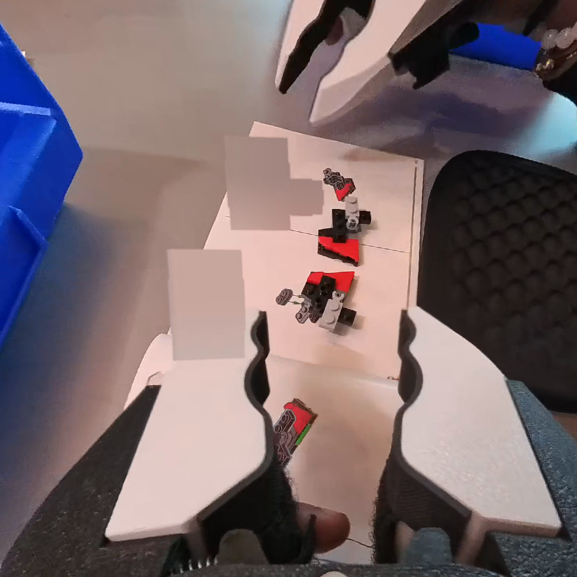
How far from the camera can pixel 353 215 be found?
227 millimetres

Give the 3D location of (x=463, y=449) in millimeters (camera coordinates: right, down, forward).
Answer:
(35, 32, 67)

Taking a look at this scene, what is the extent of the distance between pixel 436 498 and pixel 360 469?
0.107m

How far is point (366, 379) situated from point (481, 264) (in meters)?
0.097

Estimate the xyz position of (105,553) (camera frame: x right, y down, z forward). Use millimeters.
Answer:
(-28, 42, 58)

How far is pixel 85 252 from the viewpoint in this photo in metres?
0.224

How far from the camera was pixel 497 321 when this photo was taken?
0.185 m

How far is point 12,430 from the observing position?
6.64 inches

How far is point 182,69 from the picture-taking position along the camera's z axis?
327 millimetres

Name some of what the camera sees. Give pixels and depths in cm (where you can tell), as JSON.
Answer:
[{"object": "open instruction booklet", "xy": [371, 199], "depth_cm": 25.5}, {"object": "black mesh chair seat", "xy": [516, 276]}, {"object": "grey desk", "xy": [159, 50], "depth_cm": 33.9}]

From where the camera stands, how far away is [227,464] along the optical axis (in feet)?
0.232

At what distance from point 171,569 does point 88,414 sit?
5.39 inches

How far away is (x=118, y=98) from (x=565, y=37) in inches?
11.99

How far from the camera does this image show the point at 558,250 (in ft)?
0.695

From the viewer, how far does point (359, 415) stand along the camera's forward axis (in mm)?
168
